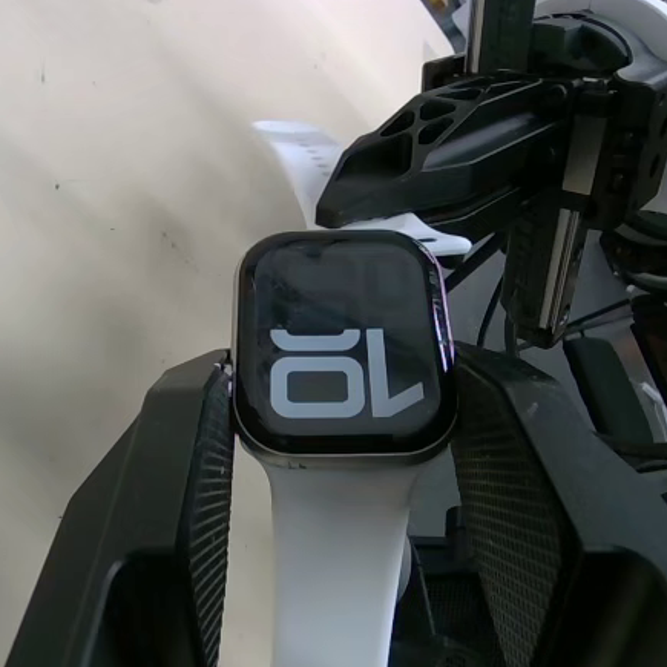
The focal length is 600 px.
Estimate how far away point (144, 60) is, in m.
0.250
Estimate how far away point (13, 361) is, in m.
0.150
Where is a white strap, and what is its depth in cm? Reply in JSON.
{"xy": [341, 520], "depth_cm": 9.5}
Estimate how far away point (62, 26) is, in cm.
22.2
